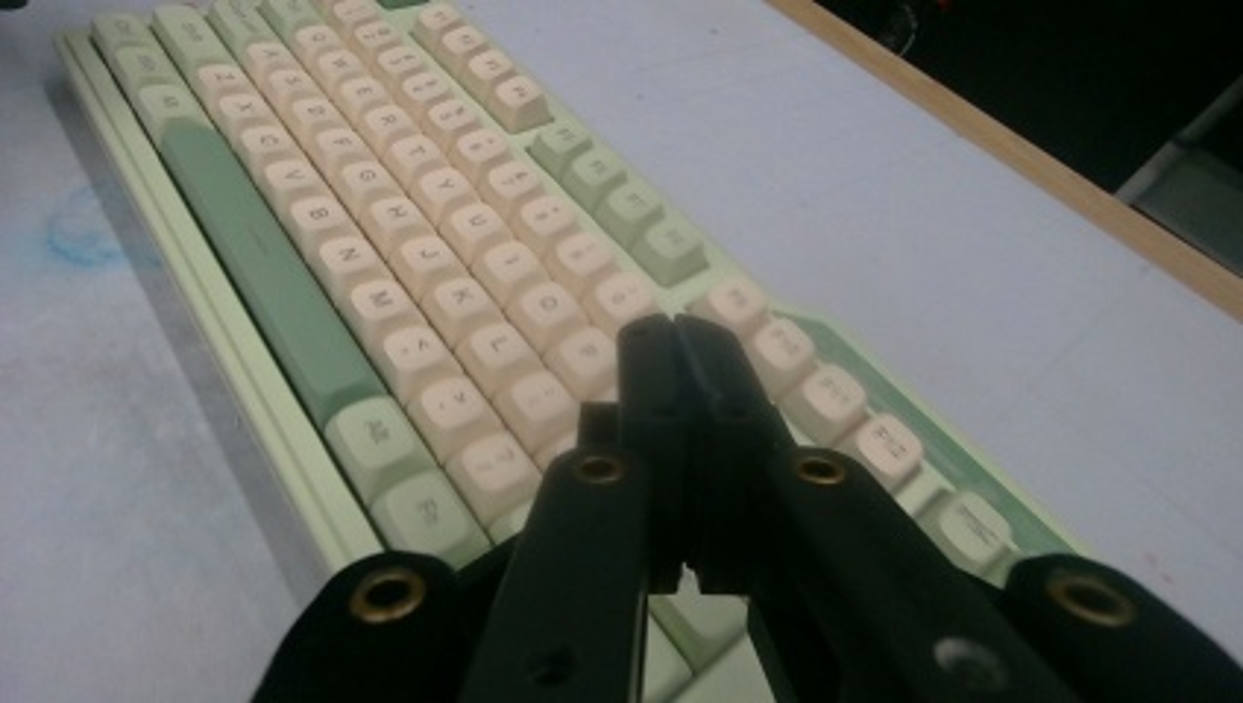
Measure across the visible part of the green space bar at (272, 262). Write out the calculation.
Actual size: about 1.7 cm
Opposite edges: (237, 285), (293, 249)
Size in pixels = sqrt((293 - 237)^2 + (285 - 249)^2) = 67 px
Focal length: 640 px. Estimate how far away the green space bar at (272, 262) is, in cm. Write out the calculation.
Depth = focal length * actual size / size in pixels = 640 * 1.7 / 67 = 16.2 cm
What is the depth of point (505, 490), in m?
0.142
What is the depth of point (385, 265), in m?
0.180
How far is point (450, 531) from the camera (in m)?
0.134
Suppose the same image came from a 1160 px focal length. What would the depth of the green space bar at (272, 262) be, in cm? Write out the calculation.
Depth = focal length * actual size / size in pixels = 1160 * 1.7 / 67 = 29.4 cm
